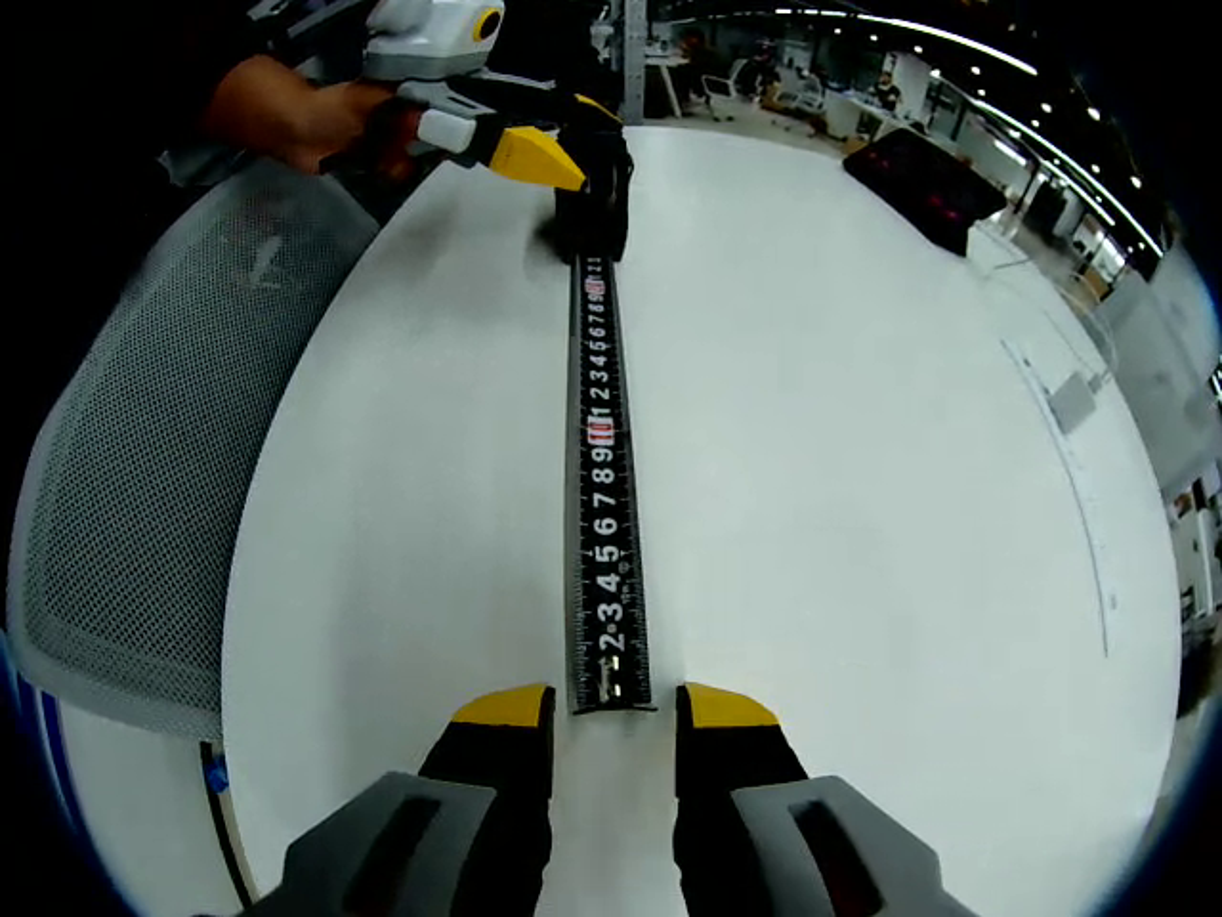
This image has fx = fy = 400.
What depth would a depth sensor at the camera report for the tape measure @ x=608, y=640?
12 centimetres
narrower than 5 centimetres, the tape measure @ x=608, y=640?
Yep
